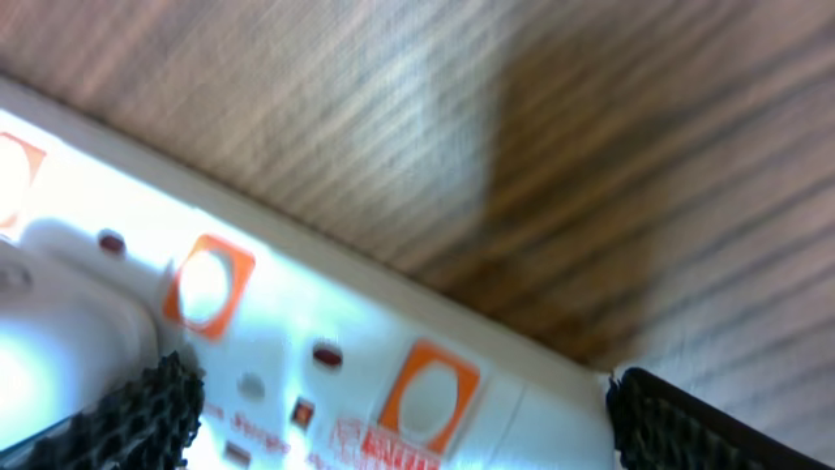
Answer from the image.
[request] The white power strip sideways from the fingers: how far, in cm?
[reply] 0.9 centimetres left
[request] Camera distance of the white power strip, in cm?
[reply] ~8.9 centimetres
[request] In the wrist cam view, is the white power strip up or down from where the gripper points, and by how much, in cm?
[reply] 0.7 centimetres up
